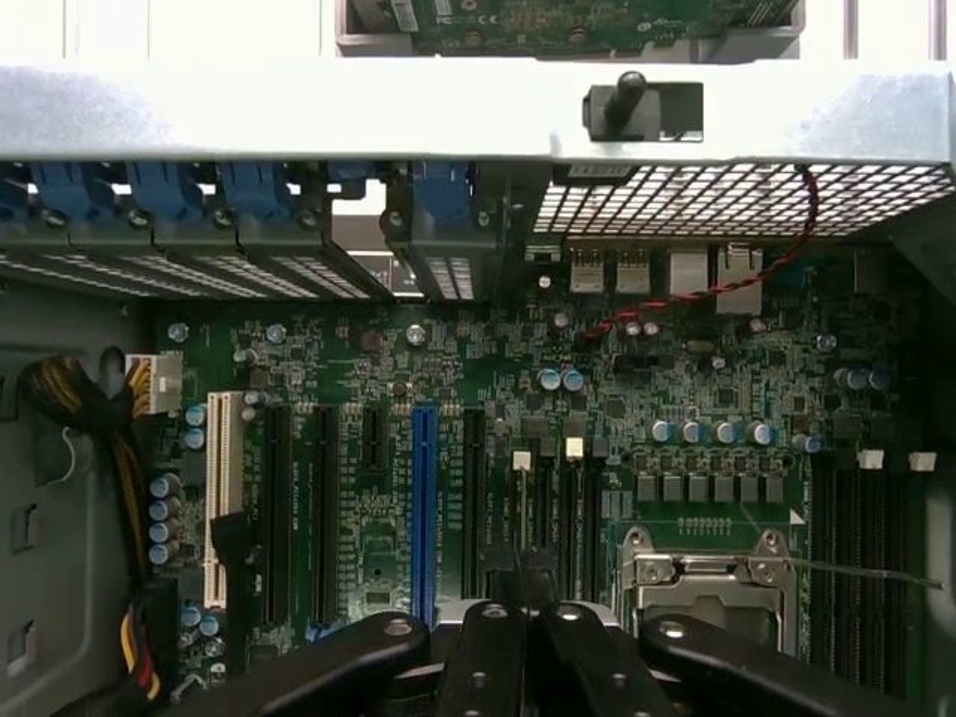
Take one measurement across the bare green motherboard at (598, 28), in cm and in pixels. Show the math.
Actual span ≈ 13.9 cm
Edges: (399, 28), (761, 28)
Span in pixels = 761 - 399 = 362 px
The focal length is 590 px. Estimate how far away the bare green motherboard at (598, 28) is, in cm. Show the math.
Depth = focal length * actual span / span in pixels = 590 * 13.9 / 362 = 22.7 cm
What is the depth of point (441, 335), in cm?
24.7
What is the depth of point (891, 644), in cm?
24.0
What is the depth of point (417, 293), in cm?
24.3
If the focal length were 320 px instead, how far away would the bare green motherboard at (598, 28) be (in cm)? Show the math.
Depth = focal length * actual span / span in pixels = 320 * 13.9 / 362 = 12.3 cm
